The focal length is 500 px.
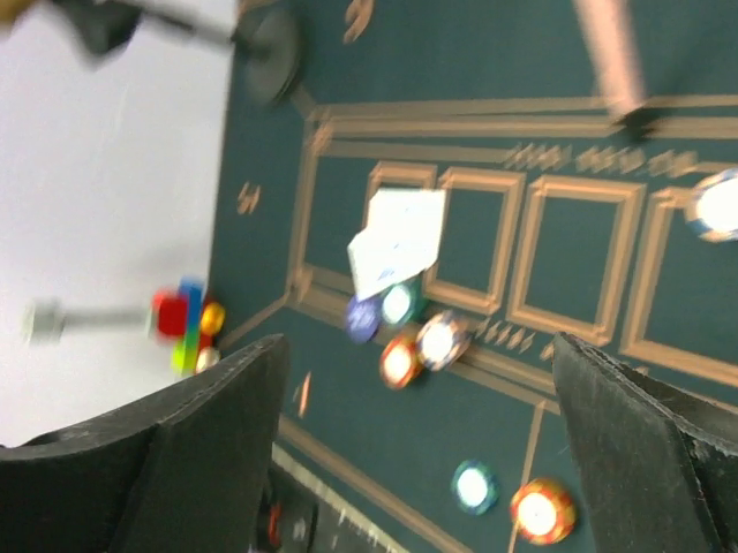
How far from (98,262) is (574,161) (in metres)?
0.646

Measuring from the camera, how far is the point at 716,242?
0.276 m

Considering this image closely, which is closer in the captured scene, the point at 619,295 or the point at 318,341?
the point at 619,295

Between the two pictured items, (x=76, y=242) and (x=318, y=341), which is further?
(x=76, y=242)

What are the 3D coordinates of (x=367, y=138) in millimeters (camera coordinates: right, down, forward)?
(-1, -139, 512)

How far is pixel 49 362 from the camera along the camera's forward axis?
71.8 centimetres

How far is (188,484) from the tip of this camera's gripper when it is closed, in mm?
73

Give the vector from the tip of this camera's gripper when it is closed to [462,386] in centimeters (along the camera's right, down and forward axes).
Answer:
(6.6, 6.5, 26.9)

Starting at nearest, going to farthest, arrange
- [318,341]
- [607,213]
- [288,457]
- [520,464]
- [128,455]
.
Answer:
[128,455] → [607,213] → [520,464] → [318,341] → [288,457]

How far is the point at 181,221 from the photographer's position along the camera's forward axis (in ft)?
2.575

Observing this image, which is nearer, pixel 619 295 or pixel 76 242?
pixel 619 295

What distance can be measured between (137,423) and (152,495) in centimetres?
1.2

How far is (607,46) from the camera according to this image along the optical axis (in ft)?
0.866

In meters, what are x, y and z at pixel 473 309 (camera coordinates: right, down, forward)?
(0.087, 0.027, 0.409)

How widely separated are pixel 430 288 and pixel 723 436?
375 millimetres

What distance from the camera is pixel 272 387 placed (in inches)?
5.37

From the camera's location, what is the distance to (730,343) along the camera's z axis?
270 millimetres

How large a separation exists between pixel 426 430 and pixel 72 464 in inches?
16.13

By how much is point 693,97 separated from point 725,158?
44mm

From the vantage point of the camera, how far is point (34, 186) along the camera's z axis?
66.2 centimetres

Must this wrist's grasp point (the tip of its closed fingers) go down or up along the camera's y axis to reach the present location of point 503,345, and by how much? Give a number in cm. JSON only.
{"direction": "down", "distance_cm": 2.6}

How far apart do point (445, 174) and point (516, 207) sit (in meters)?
0.080

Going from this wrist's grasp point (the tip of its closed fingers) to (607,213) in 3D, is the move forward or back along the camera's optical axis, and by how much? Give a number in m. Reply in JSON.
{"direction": "forward", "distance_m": 0.179}

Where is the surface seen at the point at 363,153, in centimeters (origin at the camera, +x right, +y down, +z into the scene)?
(-0.4, -12.5, 51.6)

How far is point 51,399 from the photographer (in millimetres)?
730

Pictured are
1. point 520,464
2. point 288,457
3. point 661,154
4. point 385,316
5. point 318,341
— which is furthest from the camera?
point 288,457

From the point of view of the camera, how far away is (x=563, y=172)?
352 millimetres
